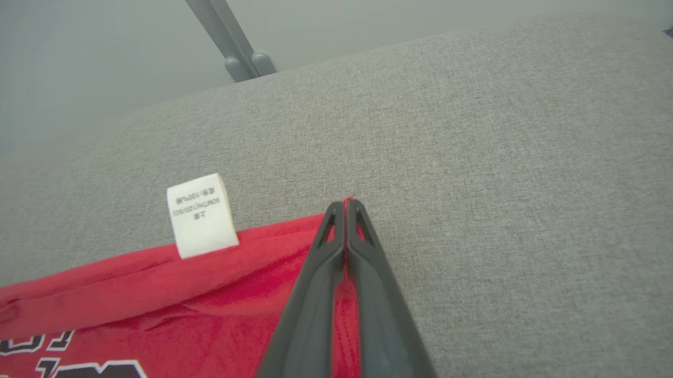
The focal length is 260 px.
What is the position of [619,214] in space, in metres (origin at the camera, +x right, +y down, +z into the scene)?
(0.163, 0.015, 0.144)

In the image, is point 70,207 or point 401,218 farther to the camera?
point 70,207

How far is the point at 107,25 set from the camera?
507 mm

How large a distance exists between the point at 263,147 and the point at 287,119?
3.7 cm

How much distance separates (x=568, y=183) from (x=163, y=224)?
0.957 ft

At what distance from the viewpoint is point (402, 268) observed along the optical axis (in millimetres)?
154

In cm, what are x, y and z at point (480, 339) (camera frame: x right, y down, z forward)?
(7.3, 7.7, 13.0)

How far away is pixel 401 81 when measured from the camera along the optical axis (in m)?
0.236

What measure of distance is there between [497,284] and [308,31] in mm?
560

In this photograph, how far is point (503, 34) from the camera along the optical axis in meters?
0.245

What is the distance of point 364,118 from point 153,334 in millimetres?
218

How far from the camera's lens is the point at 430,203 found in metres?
0.170

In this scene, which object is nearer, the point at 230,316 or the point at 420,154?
the point at 230,316

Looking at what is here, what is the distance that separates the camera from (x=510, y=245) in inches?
5.83

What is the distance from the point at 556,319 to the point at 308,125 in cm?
21.0

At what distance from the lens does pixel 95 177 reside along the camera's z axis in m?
0.266

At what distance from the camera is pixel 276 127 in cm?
23.9

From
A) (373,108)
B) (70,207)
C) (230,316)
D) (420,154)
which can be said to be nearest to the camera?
(230,316)

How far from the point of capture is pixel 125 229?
21.7 centimetres

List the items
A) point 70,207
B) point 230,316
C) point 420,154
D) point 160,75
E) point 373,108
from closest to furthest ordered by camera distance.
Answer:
point 230,316 < point 420,154 < point 373,108 < point 70,207 < point 160,75

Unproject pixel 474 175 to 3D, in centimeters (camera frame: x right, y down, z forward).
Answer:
(9.2, -0.9, 17.3)

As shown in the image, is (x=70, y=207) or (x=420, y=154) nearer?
(x=420, y=154)

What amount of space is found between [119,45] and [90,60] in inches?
3.74
